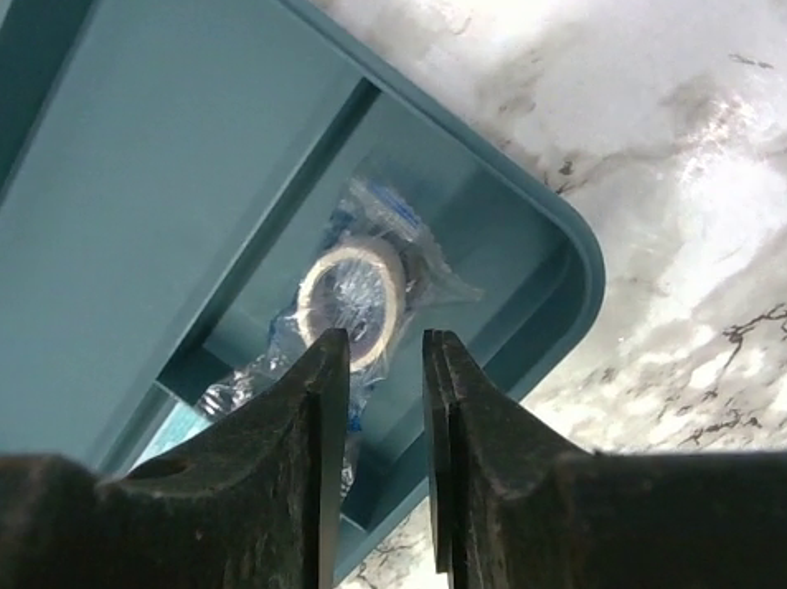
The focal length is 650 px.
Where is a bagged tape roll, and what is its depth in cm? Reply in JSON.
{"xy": [352, 291], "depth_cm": 15.3}
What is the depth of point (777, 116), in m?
0.159
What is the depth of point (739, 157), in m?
0.163
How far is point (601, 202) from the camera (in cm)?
17.1
